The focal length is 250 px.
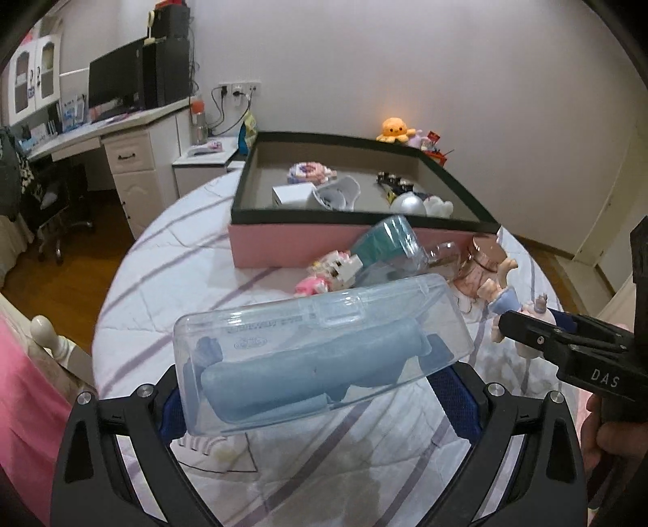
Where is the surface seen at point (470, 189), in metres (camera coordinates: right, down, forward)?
(1.070, -0.545, 1.459)

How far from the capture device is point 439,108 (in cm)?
111.1

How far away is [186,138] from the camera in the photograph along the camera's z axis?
1088 mm

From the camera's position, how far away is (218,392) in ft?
0.20

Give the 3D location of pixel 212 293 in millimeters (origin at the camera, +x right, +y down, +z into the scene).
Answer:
(-85, 22, 189)

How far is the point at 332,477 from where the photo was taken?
4.09 inches

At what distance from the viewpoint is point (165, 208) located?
1039 mm

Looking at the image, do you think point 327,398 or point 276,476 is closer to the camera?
point 327,398

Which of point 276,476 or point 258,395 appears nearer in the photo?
point 258,395

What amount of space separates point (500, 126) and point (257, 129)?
1546 millimetres

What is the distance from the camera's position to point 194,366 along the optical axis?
65 mm

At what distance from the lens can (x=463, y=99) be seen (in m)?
1.04

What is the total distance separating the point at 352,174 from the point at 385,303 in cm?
32.8

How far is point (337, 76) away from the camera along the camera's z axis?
1042 mm

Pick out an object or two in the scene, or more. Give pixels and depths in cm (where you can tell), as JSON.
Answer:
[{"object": "bed", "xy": [170, 251], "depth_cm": 21.3}, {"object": "clear plastic case", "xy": [324, 324]}, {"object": "white carton", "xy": [293, 194], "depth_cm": 25.9}]

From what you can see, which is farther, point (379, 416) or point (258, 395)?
point (379, 416)

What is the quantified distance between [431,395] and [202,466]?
0.15 m

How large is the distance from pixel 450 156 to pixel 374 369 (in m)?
1.66
